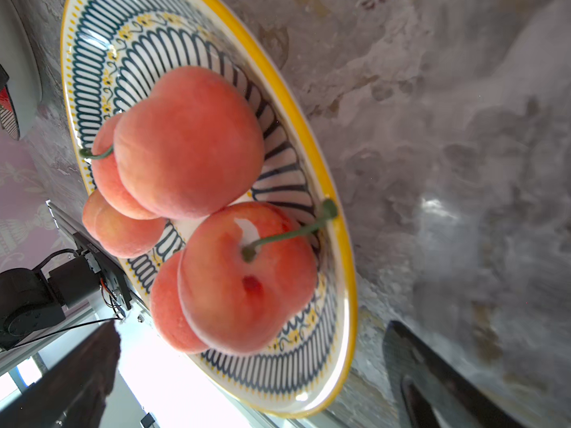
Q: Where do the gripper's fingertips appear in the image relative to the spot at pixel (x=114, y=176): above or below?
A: below
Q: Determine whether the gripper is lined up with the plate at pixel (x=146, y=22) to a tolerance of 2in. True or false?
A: false
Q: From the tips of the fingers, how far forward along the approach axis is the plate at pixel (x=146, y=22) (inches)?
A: approximately 2.9in
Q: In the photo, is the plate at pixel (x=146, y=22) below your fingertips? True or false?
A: false
